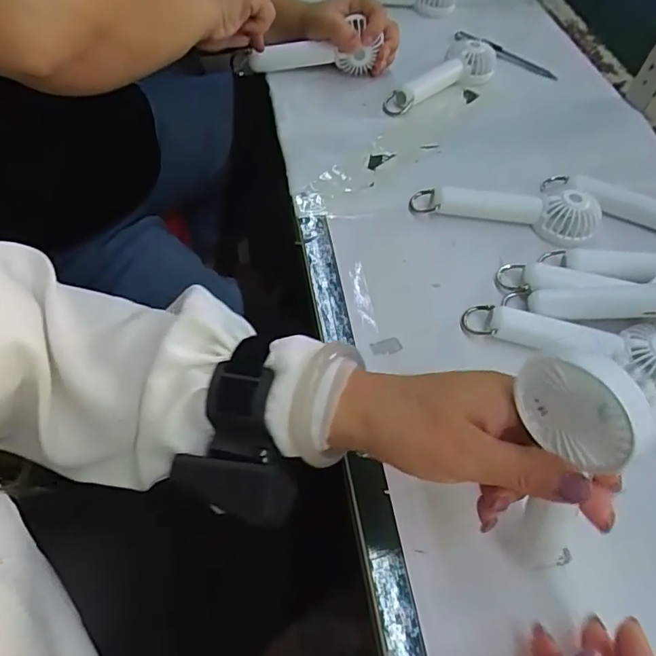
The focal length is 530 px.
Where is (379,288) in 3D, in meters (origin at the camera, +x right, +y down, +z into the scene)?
(0.043, -0.032, 0.434)

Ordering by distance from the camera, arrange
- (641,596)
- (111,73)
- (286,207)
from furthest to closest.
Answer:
(286,207) → (111,73) → (641,596)

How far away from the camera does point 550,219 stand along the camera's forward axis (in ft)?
1.522

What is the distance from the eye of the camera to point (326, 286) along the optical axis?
1.396 ft

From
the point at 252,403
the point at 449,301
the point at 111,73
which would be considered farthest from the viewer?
the point at 449,301

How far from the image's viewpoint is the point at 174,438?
30.2cm

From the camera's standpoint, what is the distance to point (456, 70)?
0.594m

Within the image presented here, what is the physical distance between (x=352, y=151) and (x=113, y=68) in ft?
0.785

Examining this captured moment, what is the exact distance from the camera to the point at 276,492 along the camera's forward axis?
0.277 meters

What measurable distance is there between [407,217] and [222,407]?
0.269m

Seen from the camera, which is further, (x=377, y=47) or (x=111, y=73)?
(x=377, y=47)

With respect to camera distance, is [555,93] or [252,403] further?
[555,93]

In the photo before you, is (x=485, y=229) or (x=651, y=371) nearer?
(x=651, y=371)

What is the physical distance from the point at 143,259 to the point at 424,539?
498 millimetres

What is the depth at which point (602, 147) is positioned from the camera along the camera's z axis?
55.9 centimetres

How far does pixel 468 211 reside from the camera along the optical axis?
1.564 feet

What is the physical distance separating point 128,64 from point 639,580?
0.475m

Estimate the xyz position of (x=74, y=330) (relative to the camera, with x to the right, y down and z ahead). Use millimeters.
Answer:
(-144, 1, 298)

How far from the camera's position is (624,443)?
21.3cm

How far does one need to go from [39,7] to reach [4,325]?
0.588 feet

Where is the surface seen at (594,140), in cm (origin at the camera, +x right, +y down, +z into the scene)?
(28.5, -20.1, 56.3)

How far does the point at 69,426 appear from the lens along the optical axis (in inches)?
12.15

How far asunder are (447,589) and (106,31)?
0.400 metres
